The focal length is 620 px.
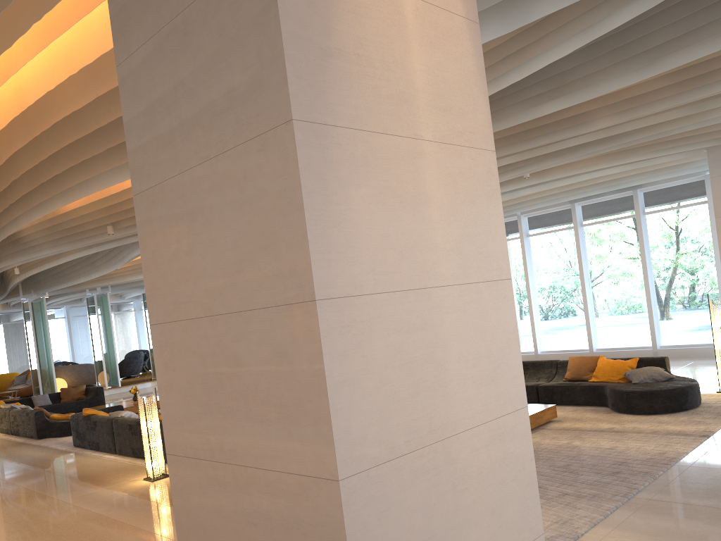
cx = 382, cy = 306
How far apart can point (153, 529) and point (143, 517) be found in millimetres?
497

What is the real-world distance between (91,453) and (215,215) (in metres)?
9.18

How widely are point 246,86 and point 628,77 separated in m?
4.44

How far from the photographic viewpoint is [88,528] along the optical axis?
20.3 ft

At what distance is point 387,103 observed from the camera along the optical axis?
8.20ft

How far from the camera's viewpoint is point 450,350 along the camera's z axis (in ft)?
8.68

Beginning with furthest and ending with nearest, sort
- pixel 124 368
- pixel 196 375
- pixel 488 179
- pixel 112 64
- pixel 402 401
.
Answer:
pixel 124 368 > pixel 112 64 > pixel 488 179 > pixel 196 375 > pixel 402 401

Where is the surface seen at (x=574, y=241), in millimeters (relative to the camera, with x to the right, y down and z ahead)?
(4334, -1457, 14089)

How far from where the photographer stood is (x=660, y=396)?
25.6 feet

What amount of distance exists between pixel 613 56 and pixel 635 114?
4.90ft

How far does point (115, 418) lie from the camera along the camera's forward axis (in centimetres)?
979

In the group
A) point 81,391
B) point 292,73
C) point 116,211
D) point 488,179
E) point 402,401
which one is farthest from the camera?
point 81,391

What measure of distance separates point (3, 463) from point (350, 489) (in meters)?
10.5

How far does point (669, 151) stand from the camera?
927cm

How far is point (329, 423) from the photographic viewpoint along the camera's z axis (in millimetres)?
2146

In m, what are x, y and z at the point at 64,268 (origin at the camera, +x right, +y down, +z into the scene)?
(-8.41, -1.00, 16.52)

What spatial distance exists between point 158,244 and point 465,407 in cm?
157

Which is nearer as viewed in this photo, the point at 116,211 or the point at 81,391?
the point at 116,211

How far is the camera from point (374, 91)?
2.45 meters

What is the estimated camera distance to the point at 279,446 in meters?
2.36

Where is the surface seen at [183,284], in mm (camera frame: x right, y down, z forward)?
(-874, -95, 2748)

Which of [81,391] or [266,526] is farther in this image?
[81,391]

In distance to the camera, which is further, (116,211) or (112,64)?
(116,211)
